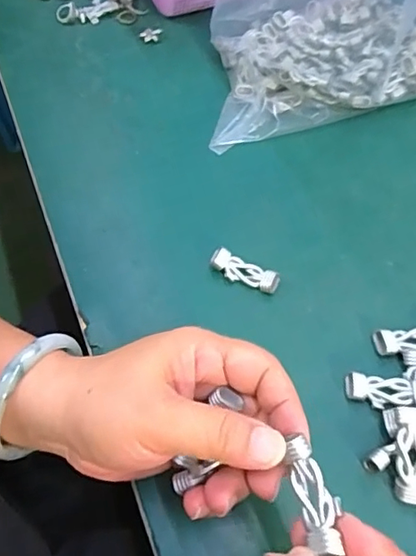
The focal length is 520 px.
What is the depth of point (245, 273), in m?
0.333
